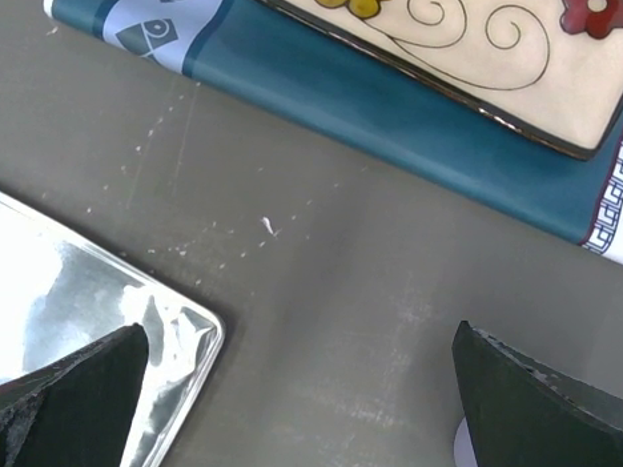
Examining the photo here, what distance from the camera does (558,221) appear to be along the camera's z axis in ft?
0.906

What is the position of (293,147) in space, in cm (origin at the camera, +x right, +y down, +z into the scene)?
(-1.0, -4.7, 29.0)

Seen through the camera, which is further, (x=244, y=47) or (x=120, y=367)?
(x=244, y=47)

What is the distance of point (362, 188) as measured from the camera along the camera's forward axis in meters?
0.288

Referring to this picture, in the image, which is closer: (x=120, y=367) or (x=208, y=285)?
(x=120, y=367)

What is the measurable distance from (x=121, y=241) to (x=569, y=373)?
25.7 centimetres

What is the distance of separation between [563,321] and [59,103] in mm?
303

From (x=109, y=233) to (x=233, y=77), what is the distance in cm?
10.8

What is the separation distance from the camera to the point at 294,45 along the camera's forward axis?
286 mm

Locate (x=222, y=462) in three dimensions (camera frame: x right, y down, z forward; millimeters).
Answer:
(-49, 126, 280)

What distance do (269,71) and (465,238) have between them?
0.138 metres

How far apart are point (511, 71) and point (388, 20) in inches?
2.74

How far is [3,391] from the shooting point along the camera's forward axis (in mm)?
94

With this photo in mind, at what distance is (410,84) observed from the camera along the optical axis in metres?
0.284

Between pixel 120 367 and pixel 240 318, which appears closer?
pixel 120 367

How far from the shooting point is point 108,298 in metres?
0.283

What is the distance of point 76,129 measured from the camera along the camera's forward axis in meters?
0.291

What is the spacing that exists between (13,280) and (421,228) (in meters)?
0.226

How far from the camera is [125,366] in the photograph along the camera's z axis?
0.132 m

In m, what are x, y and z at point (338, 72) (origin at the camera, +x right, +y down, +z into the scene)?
(0.015, -0.086, 0.284)

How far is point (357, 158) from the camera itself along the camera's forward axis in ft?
0.948
